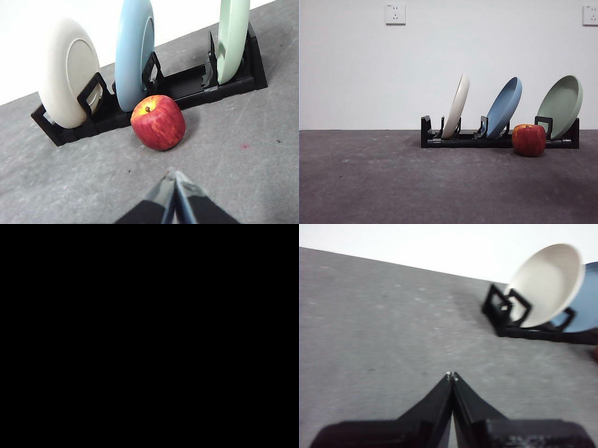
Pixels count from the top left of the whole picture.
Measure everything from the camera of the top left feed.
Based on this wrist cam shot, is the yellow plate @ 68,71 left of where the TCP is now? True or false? True.
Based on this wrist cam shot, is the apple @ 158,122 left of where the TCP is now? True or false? True.
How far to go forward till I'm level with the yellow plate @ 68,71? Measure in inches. 11.4 in.
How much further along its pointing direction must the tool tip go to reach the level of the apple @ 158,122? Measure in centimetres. 18.0 cm.
